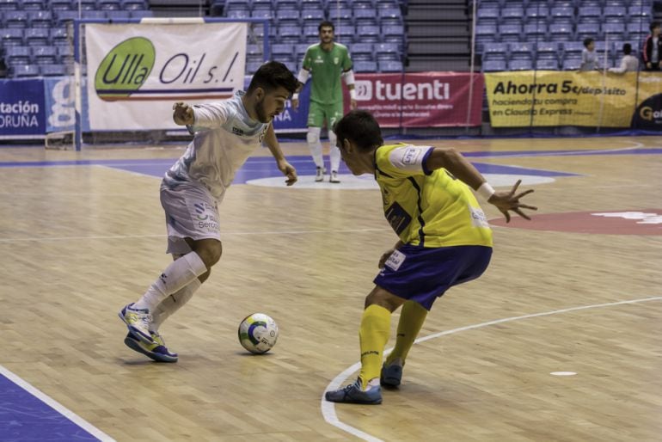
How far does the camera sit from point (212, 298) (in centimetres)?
855

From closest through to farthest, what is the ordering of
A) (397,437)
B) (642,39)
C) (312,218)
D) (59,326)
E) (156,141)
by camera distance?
(397,437)
(59,326)
(312,218)
(156,141)
(642,39)

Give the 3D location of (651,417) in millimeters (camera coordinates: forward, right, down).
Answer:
(5383, 1468, 901)

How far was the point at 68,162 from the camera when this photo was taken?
20.9 m

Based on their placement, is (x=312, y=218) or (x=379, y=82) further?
(x=379, y=82)

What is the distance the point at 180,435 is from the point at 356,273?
470 centimetres

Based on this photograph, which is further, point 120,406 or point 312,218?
point 312,218

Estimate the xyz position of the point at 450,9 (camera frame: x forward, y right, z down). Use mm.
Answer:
(31078, 3174, -5609)

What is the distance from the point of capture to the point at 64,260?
10.3 meters

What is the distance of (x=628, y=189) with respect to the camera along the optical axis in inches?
637

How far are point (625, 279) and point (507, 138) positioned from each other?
58.7 feet

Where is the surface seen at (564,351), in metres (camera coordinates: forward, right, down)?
(6.81, 1.35, 0.76)

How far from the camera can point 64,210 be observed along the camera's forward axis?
1400 centimetres

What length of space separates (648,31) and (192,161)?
25983mm

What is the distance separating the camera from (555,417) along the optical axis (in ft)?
17.7

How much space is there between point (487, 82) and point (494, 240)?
15687mm

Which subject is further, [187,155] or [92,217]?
[92,217]

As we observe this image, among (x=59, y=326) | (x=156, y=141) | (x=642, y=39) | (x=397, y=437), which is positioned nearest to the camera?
(x=397, y=437)

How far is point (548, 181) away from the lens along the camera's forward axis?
57.0ft

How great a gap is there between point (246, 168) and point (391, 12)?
36.8ft

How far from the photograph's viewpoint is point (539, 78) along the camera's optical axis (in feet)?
88.2

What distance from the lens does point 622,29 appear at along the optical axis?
99.5ft

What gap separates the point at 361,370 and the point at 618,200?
9944mm
